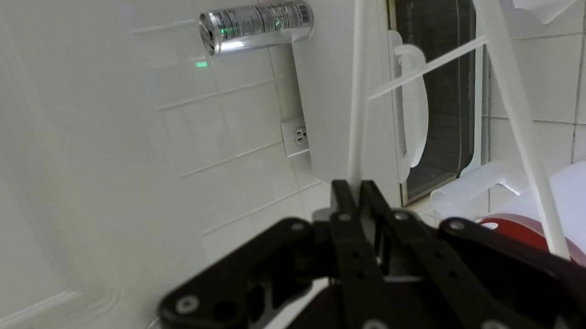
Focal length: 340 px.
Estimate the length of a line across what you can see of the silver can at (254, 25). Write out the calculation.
Actual span ≈ 16.2 cm
Edge pixels: (201, 34), (312, 16)
Span in the image = √((312 - 201)² + (34 - 16)²) = 112 px
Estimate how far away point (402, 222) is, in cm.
12.4
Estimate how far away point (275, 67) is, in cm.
60.4
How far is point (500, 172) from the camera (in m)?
0.444
